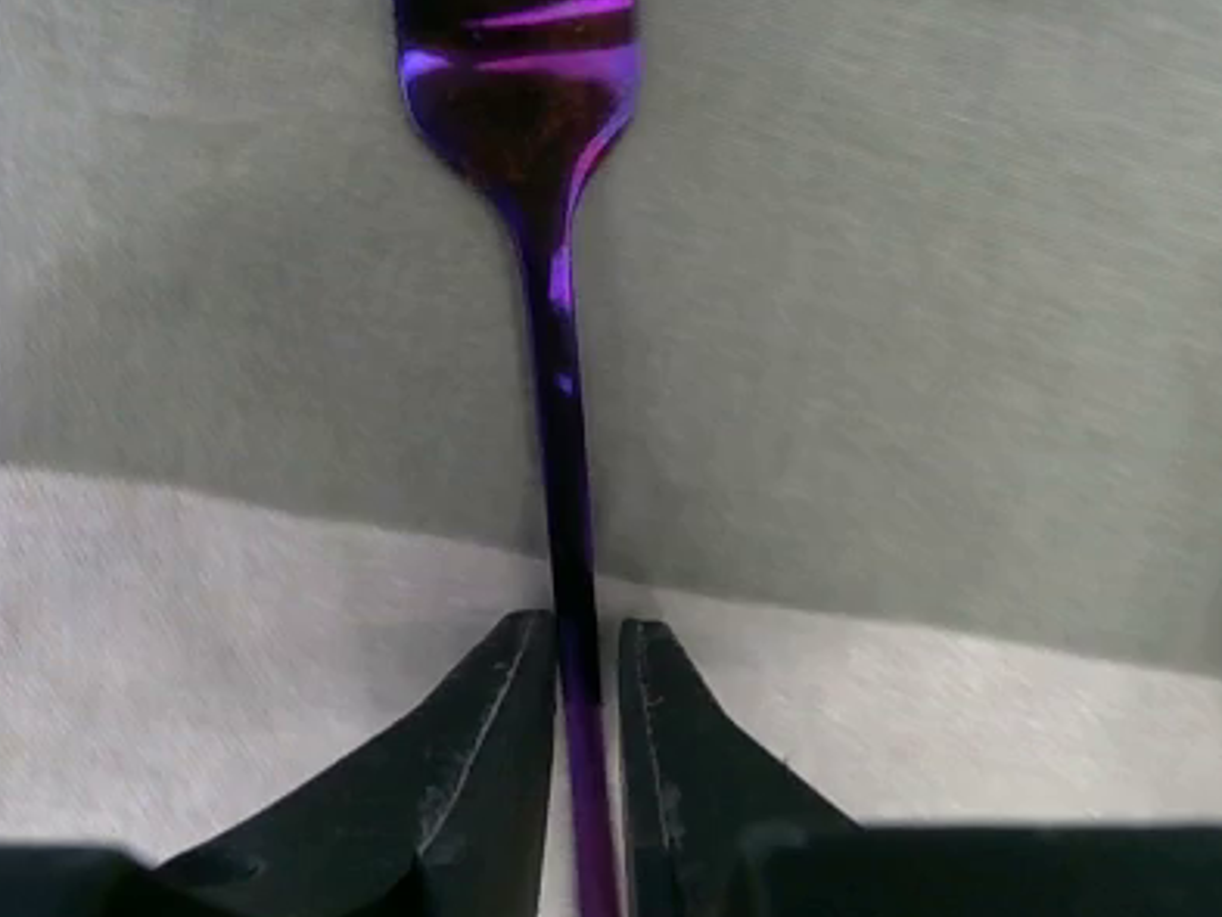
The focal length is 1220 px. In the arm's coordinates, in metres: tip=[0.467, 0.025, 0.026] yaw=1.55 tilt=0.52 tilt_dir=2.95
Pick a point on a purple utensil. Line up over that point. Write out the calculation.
Purple utensil: pixel (517, 63)
Where the gripper would land: (589, 643)
Offset right in the picture: about -0.006 m
Offset up in the picture: about 0.067 m
Picture right, in the arm's axes = (cos(yaw), sin(yaw)) = (cos(1.55), sin(1.55)) = (0.021, 1.000)
Picture up, in the arm's axes = (-sin(yaw), cos(yaw)) = (-1.000, 0.021)
Move = offset right * picture right + offset up * picture up = -0.006 * (0.021, 1.000) + 0.067 * (-1.000, 0.021) = (-0.067, -0.005) m
Goal = tip + move = (0.467, 0.025) + (-0.067, -0.005) = (0.400, 0.020) m
Length of the move = sqrt((-0.067)^2 + (-0.005)^2) = 0.067 m
Lined up to begin with (within 0.02 m)? 0.067 >= 0.02, so no
